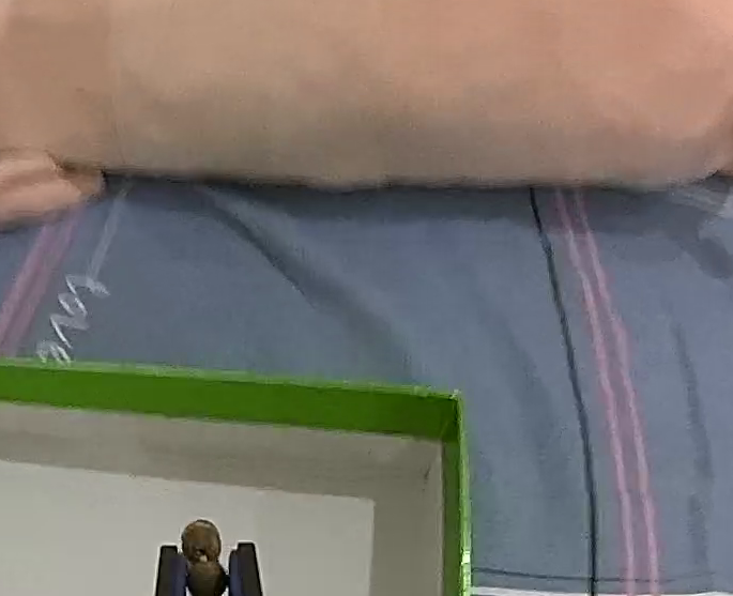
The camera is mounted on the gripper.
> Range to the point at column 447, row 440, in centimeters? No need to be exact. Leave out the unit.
26
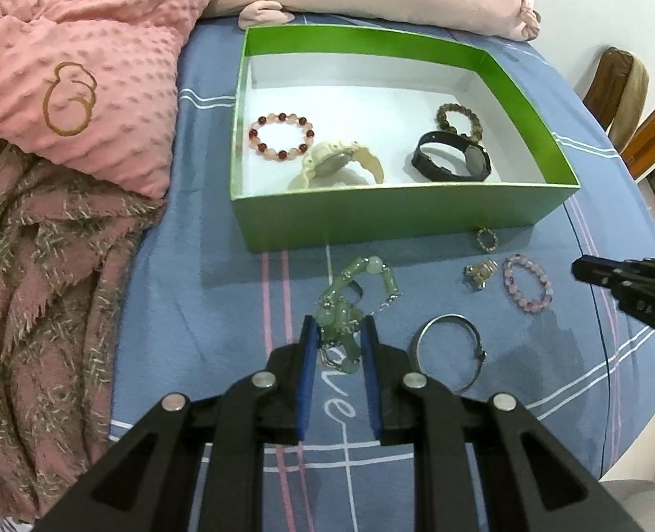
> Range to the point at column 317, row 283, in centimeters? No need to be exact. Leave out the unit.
21
